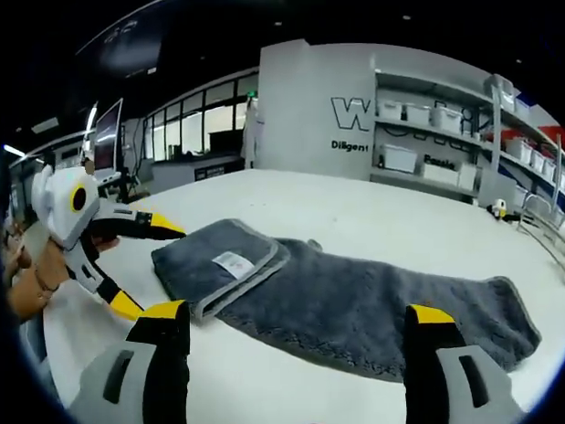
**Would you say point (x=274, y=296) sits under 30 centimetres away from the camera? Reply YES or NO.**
YES

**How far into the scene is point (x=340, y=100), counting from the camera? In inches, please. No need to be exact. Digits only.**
87

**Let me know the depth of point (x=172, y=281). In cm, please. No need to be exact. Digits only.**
20

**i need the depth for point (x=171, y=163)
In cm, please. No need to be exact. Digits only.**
223

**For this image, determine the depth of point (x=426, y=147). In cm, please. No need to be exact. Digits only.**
187

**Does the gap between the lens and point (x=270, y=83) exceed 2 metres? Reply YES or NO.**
YES

